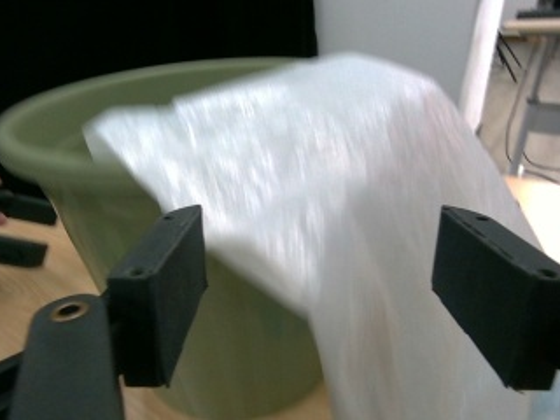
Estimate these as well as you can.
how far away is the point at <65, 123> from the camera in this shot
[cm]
24.7 centimeters
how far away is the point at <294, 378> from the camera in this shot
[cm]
24.3 centimeters
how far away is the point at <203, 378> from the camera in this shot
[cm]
21.6 centimeters
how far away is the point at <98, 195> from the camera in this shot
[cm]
15.5 centimeters
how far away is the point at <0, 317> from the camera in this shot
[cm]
35.3 centimeters
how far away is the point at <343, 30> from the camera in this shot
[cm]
183.5 centimeters
